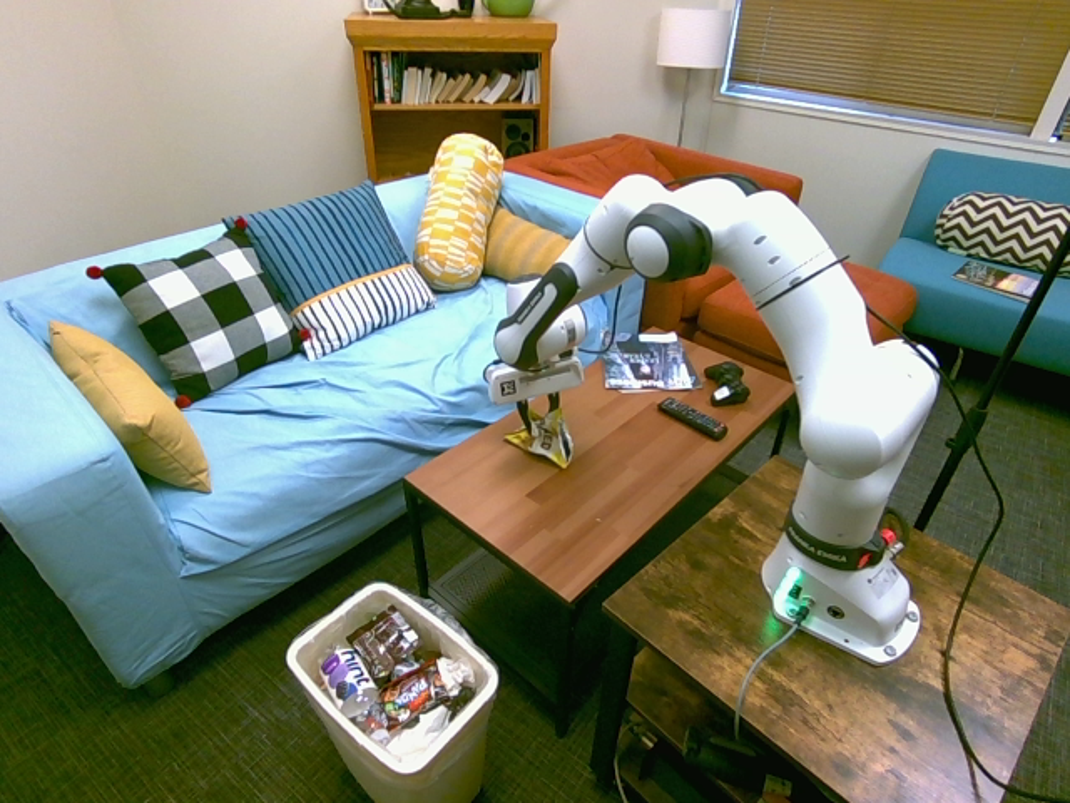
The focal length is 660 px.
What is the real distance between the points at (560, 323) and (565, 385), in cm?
22.0
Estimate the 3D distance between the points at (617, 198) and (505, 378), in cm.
48.6
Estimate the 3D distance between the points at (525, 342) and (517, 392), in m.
0.23
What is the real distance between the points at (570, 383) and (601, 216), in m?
0.46
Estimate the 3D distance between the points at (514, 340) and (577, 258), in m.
0.20
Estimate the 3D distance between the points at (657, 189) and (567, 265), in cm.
17.9
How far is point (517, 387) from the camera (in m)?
1.34
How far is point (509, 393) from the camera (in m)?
1.34
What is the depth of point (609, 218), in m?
0.96
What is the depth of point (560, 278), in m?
1.03
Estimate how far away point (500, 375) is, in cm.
131.7
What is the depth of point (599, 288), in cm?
103.6
